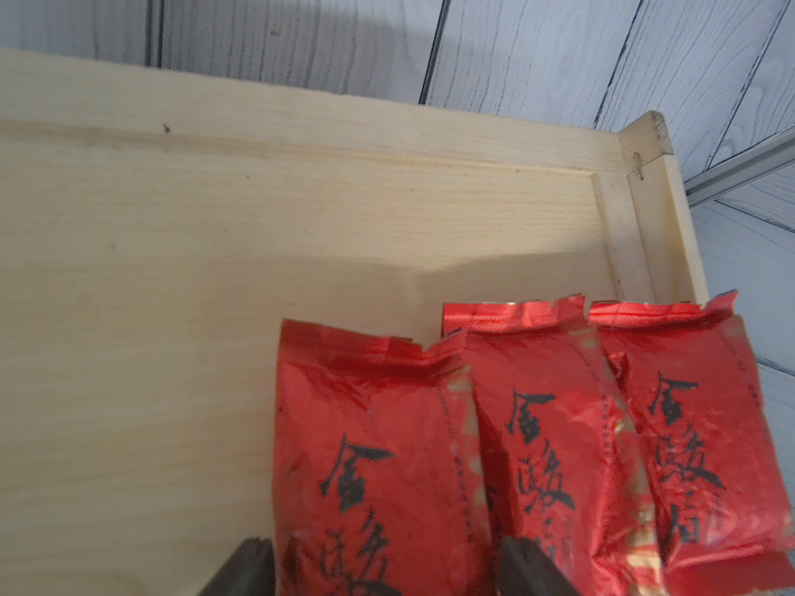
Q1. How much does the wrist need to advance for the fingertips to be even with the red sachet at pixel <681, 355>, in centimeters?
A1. 4.9 centimeters ahead.

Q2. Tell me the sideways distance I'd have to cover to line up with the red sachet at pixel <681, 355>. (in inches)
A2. I'd say 3.9 inches right.

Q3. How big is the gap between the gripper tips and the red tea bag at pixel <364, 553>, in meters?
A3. approx 0.021 meters

